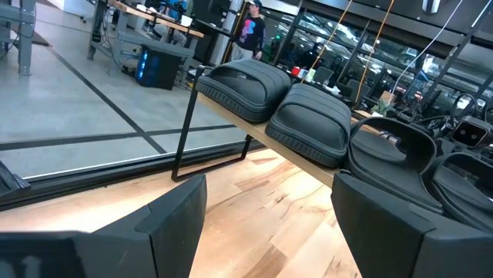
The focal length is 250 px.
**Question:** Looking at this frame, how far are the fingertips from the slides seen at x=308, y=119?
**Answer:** The slides seen at x=308, y=119 is 17.4 cm away.

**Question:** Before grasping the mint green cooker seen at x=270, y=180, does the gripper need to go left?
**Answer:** I don't see any mint green cooker in this image.

